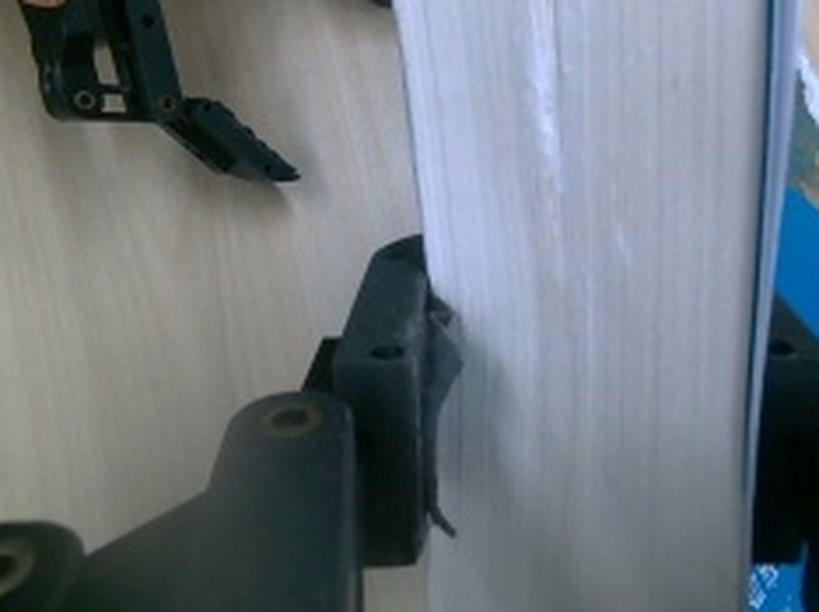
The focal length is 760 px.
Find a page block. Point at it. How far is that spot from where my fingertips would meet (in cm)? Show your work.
Where the fingertips would meet: at (545, 295), depth ≈ 11.2 cm
Page block: at (586, 183), depth ≈ 8.1 cm
Forward = object depth - fingertip depth = 8.1 - 11.2 = -3.1 cm
Right of the fingertips ≈ 0.2 cm
Down from the fingertips ≈ -1.4 cm
Straight-line distance = sqrt(forward^2 + right^2 + down^2) = sqrt((-3.1)^2 + 0.2^2 + (-1.4)^2) = 3.4 cm
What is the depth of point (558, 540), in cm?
8.6
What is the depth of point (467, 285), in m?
0.089
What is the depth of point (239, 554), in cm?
5.4
